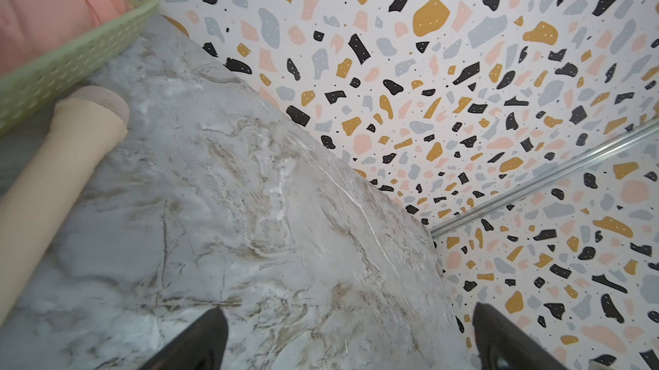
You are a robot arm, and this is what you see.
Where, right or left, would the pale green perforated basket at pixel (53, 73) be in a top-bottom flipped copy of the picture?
Left.
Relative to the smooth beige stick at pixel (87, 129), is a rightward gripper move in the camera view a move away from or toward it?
Away from.
